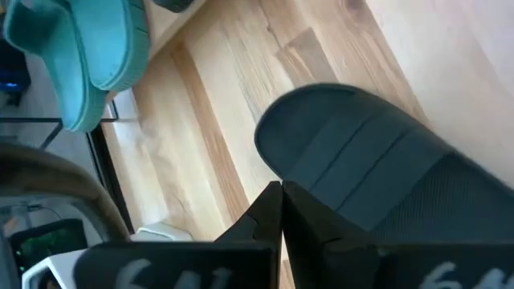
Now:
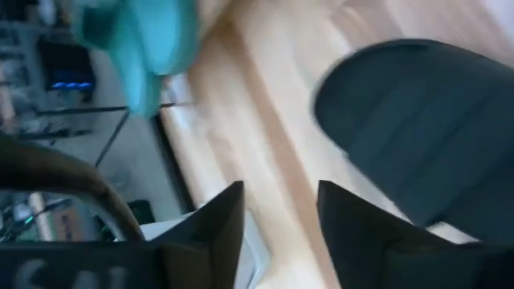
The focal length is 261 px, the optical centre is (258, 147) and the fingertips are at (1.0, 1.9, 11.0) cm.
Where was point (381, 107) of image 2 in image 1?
[315, 143]
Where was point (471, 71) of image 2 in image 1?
[385, 119]
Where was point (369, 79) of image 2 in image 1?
[306, 116]
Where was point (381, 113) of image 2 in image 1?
[315, 148]
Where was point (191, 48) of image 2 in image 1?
[139, 67]
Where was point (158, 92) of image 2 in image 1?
[100, 107]
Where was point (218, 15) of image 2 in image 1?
[169, 39]
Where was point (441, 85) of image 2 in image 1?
[362, 128]
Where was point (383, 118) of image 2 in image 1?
[316, 153]
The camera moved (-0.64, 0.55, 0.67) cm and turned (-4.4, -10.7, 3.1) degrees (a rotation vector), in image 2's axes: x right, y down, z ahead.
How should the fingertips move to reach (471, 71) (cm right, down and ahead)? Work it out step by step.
Same point in image 1: (385, 119)
Lens distortion: small, but the point shifts too little to triangulate reliably
Depth by eye ≈ 13.6 cm
Right of the camera = (x - centre x) × depth / focal length = (471 - 258) × 13.6 / 261 = 11.1 cm
Down from the camera = (y - centre y) × depth / focal length = (71 - 147) × 13.6 / 261 = -4.0 cm
From the fingertips = (right, down, depth) - fingertips = (11.1, -4.0, 13.6) - (1.0, 1.9, 11.0) = (10.1, -5.9, 2.6) cm
Would the fingertips close on that exact spot? no
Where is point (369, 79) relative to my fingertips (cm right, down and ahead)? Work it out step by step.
Same point in image 1: (306, 116)
Lens distortion: small
Without the rotation = (306, 116) rotated by (4.4, 10.7, -3.1) degrees = (357, 89)
Parallax in x = 357 - 369 = -12 px
Pixels from centre = 357 - 258 = 99 px
Depth = (focal length × move right - pixels from centre × move ahead) / parallax = (261 × (-0.64) - 99 × 0.67) / (-12) = (-167.04 - 66.33) / (-12) = -233.37 / (-12) = 19.4 cm
Right of the camera = (x - centre x) × depth / focal length = (369 - 258) × 19.4 / 261 = 8.3 cm
Down from the camera = (y - centre y) × depth / focal length = (79 - 147) × 19.4 / 261 = -5.1 cm
From the fingertips = (right, down, depth) - fingertips = (8.3, -5.1, 19.4) - (1.0, 1.9, 11.0) = (7.3, -7.0, 8.4) cm
Would the fingertips close on that exact spot? no
